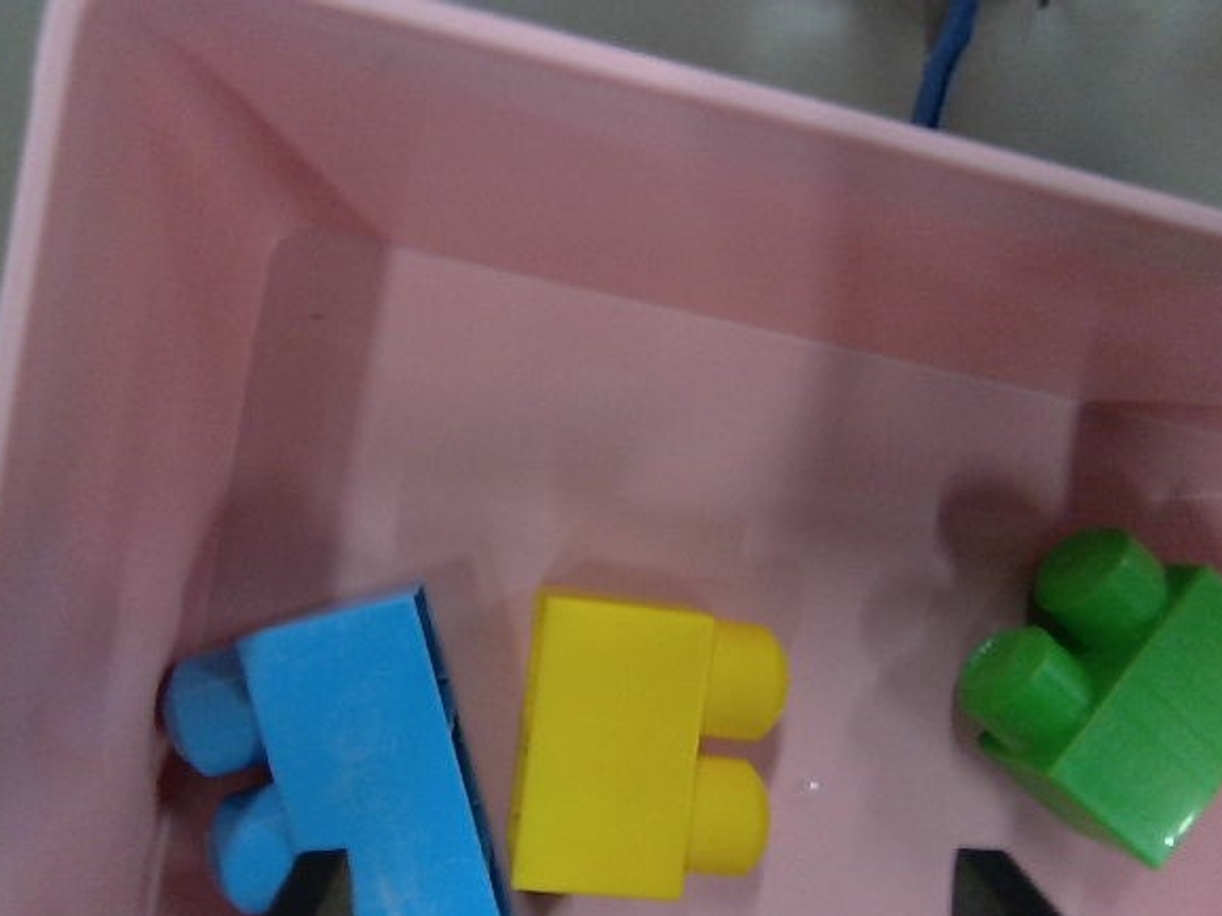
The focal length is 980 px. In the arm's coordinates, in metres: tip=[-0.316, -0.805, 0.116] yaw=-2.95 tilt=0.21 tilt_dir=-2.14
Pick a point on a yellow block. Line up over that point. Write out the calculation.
Yellow block: pixel (623, 811)
Spot straight below the gripper: (590, 757)
Offset right in the picture ≈ 0.008 m
Offset up in the picture ≈ -0.014 m
Picture right, in the arm's axes = (cos(yaw), sin(yaw)) = (cos(-2.95), sin(-2.95)) = (-0.982, -0.190)
Picture up, in the arm's axes = (-sin(yaw), cos(yaw)) = (0.190, -0.982)
Move = offset right × picture right + offset up × picture up = 0.008 × (-0.982, -0.190) + (-0.014) × (0.190, -0.982) = (-0.011, 0.012) m
Goal = tip + move = (-0.316, -0.805) + (-0.011, 0.012) = (-0.327, -0.793) m
Distance to move = √((-0.011)² + 0.012²) = 0.016 m
Lined up already (within 0.02 m)? 0.016 < 0.02, so yes
